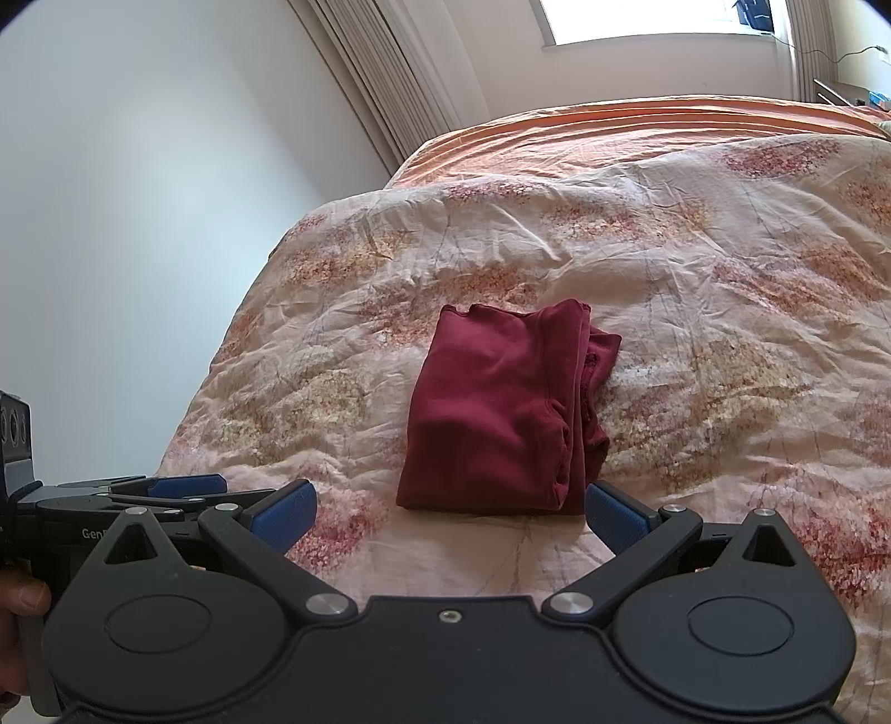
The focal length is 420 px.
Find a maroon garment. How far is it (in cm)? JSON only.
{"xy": [505, 433], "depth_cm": 44.2}
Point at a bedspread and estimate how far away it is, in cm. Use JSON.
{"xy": [738, 265], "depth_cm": 45.4}
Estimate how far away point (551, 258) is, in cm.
61.5
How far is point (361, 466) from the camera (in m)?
0.536
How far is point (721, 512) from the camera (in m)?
0.336
